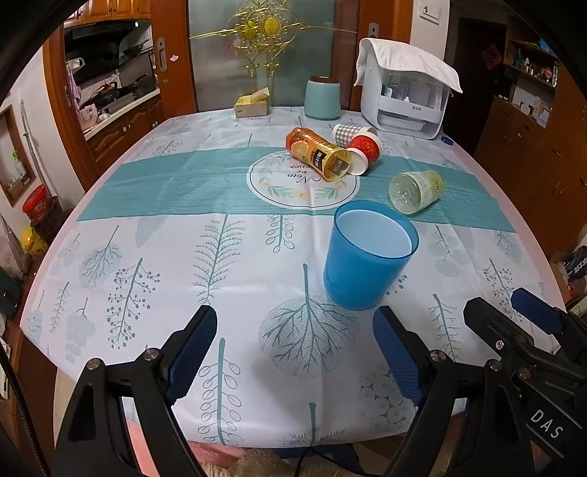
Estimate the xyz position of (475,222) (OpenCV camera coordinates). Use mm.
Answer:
(359, -52, 333)

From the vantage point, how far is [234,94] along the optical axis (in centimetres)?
69.6

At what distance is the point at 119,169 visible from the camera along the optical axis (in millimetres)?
442

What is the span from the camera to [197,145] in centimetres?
48.8

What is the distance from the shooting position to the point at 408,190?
306 mm

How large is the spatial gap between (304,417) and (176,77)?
3.335ft

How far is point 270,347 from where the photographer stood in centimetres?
20.4

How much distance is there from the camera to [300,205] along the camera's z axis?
337 millimetres

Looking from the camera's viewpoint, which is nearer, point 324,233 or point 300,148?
point 324,233

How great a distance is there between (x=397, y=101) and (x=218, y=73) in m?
0.630

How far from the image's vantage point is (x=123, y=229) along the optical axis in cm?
30.2

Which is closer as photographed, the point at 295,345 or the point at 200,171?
the point at 295,345

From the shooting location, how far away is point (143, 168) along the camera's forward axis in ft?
1.410

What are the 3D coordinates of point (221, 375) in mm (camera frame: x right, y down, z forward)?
(-68, 120, 183)

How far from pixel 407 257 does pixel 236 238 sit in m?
0.212

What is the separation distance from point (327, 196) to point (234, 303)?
0.221 metres

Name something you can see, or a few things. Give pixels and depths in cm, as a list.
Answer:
- pale green bottle (416,189): 29.0 cm
- checked cup (347,132): 42.6 cm
- teal canister (323,98): 55.0 cm
- blue plastic cup (368,257): 15.4 cm
- orange bottle (317,154): 35.4 cm
- red paper cup (363,152): 36.0 cm

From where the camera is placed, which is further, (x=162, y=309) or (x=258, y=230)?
(x=258, y=230)
